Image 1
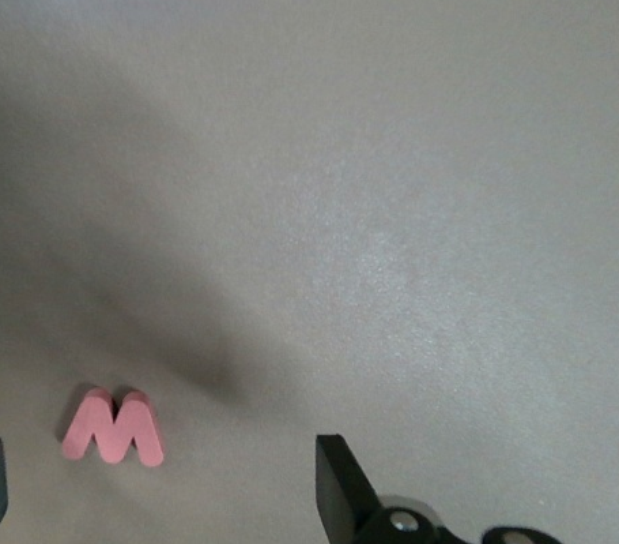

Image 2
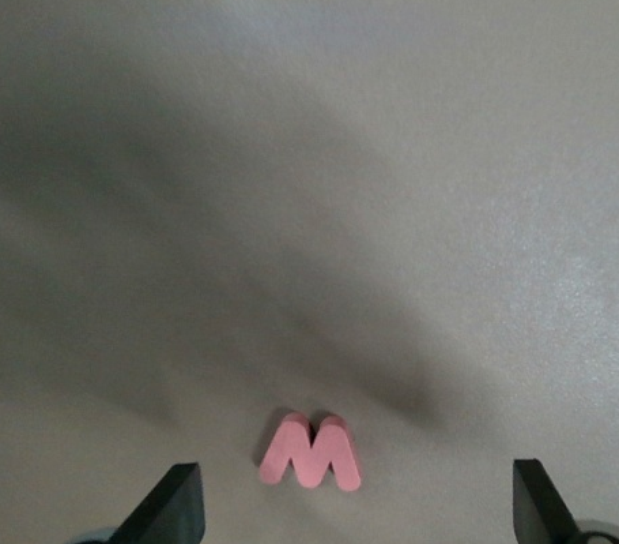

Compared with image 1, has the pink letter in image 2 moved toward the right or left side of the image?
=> right
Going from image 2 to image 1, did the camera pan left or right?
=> right
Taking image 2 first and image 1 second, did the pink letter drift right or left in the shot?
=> left
